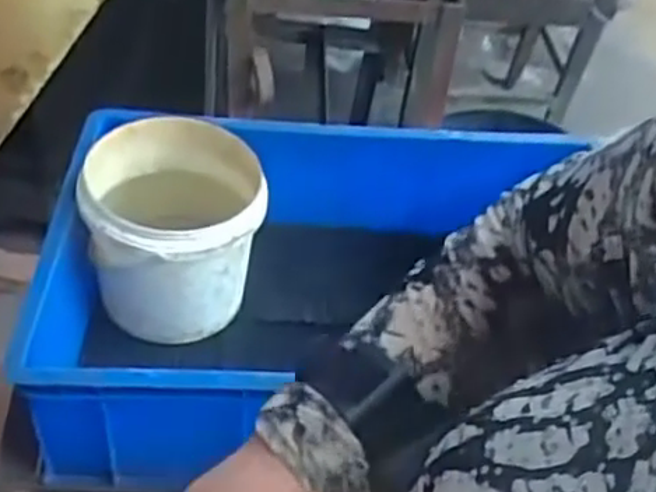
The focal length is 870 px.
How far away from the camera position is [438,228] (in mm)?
968

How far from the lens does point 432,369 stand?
389mm

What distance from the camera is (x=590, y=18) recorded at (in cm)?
209.4

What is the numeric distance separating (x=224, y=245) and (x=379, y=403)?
0.373 metres

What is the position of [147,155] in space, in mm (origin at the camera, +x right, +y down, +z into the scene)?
(-173, -86, 835)

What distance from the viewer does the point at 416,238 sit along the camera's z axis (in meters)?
0.985

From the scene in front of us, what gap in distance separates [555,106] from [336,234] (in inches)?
53.65

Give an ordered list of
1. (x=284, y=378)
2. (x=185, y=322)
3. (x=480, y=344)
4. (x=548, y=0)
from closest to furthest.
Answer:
(x=480, y=344)
(x=284, y=378)
(x=185, y=322)
(x=548, y=0)

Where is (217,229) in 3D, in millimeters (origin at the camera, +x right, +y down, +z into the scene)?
(-92, -13, 723)

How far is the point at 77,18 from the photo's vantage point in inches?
52.04

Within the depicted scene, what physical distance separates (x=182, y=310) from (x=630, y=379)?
1.931ft

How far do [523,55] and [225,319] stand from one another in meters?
2.036

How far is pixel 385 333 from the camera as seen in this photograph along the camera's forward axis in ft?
1.302

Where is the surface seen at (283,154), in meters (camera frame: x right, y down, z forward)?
(-0.046, -0.093, 0.889)

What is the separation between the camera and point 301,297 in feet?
2.975

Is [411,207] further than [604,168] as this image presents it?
Yes

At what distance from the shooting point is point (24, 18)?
1.310 m

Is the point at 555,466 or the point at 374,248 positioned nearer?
the point at 555,466

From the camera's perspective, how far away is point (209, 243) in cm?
72.3

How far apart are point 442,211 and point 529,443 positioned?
700 mm

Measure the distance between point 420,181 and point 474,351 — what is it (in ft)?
1.749

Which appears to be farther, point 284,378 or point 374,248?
point 374,248

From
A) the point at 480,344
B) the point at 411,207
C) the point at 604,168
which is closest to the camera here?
the point at 604,168
